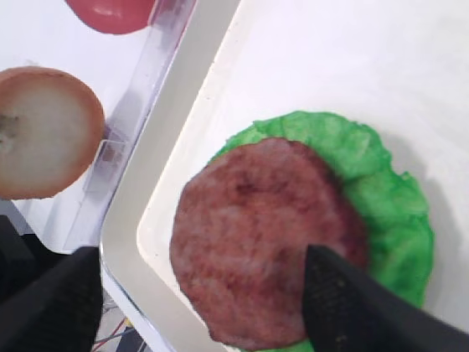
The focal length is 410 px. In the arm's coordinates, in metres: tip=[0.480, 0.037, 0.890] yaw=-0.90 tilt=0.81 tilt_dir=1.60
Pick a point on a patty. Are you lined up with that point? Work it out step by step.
Patty: at (259, 240)
Going straight down, the gripper lands at: (283, 259)
Error right in the image ≈ -0.011 m
Error up in the image ≈ 0.007 m
Image right, in the arm's axes = (cos(yaw), sin(yaw)) = (cos(-0.90), sin(-0.90)) = (0.622, -0.783)
Image up, in the arm's axes = (-sin(yaw), cos(yaw)) = (0.783, 0.622)
Move = error right × image right + error up × image up = -0.011 × (0.622, -0.783) + 0.007 × (0.783, 0.622) = (-0.001, 0.013) m
Goal = tip + move = (0.480, 0.037) + (-0.001, 0.013) = (0.479, 0.050) m
Length of the move = √((-0.001)² + 0.013²) = 0.013 m
Lined up (within 0.02 m)? 0.013 < 0.02, so yes
